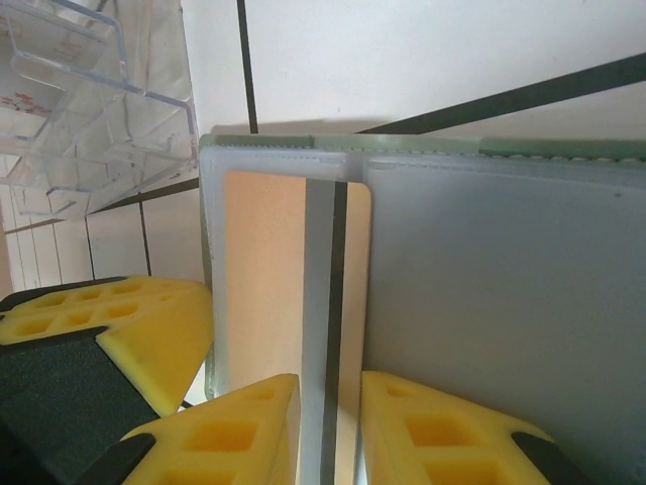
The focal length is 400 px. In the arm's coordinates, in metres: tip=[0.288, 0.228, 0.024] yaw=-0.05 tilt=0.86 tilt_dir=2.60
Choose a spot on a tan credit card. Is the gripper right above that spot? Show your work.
Tan credit card: pixel (267, 274)
Where the gripper would land: (337, 391)
Offset right in the image ≈ -0.024 m
Offset up in the image ≈ 0.026 m
Image right, in the arm's axes = (cos(yaw), sin(yaw)) = (cos(-0.05), sin(-0.05)) = (0.999, -0.050)
Image up, in the arm's axes = (-sin(yaw), cos(yaw)) = (0.050, 0.999)
Move = offset right × image right + offset up × image up = -0.024 × (0.999, -0.050) + 0.026 × (0.050, 0.999) = (-0.023, 0.027) m
New position = tip + move = (0.288, 0.228) + (-0.023, 0.027) = (0.265, 0.255) m
Length of the move = √((-0.023)² + 0.027²) = 0.035 m
Lined up (within 0.02 m)? 0.035 ≥ 0.02, so no
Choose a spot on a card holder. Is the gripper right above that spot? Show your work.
Card holder: pixel (505, 293)
Where the gripper would land: (337, 391)
Offset right in the image ≈ 0.037 m
Offset up in the image ≈ 0.028 m
Image right, in the arm's axes = (cos(yaw), sin(yaw)) = (cos(-0.05), sin(-0.05)) = (0.999, -0.050)
Image up, in the arm's axes = (-sin(yaw), cos(yaw)) = (0.050, 0.999)
Move = offset right × image right + offset up × image up = 0.037 × (0.999, -0.050) + 0.028 × (0.050, 0.999) = (0.038, 0.026) m
New position = tip + move = (0.288, 0.228) + (0.038, 0.026) = (0.326, 0.254) m
Length of the move = √(0.038² + 0.026²) = 0.046 m
Lined up (within 0.02 m)? 0.046 ≥ 0.02, so no
